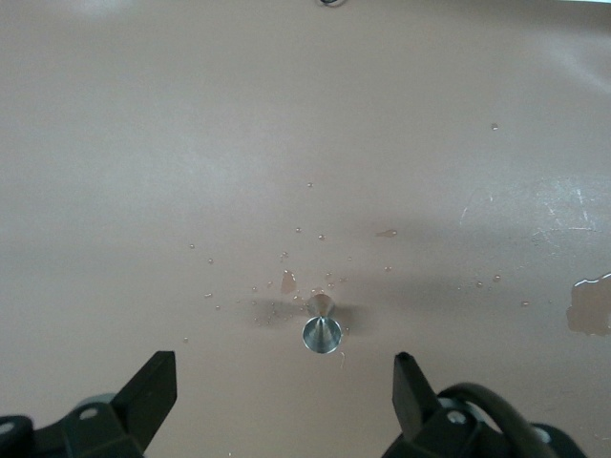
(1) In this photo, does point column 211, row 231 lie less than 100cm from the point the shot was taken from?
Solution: yes
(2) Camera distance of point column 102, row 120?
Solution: 54.2cm
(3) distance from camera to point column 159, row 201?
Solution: 55.3cm
